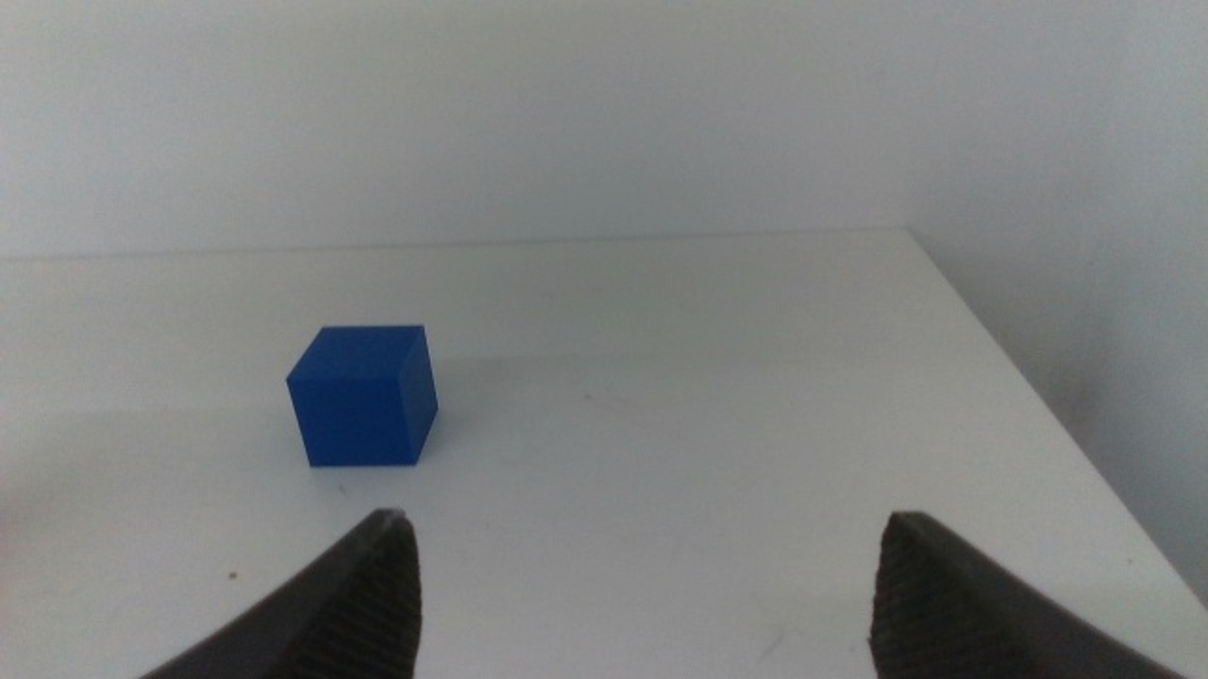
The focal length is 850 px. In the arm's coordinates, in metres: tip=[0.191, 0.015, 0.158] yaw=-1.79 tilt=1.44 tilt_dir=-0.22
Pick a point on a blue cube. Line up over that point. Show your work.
Blue cube: at (363, 395)
Where the gripper would land: below the image
Gap right in the image ≈ -0.119 m
Gap up in the image ≈ 0.243 m
Image right, in the arm's axes = (cos(yaw), sin(yaw)) = (cos(-1.79), sin(-1.79)) = (-0.217, -0.976)
Image up, in the arm's axes = (-sin(yaw), cos(yaw)) = (0.976, -0.217)
Move = gap right · image right + gap up · image up = -0.119 · (-0.217, -0.976) + 0.243 · (0.976, -0.217) = (0.263, 0.063) m
Target = tip + move = (0.191, 0.015) + (0.263, 0.063) = (0.454, 0.078) m
Distance to move = √(0.263² + 0.063²) = 0.270 m
Already lined up (within 0.02 m)? 0.270 ≥ 0.02, so no
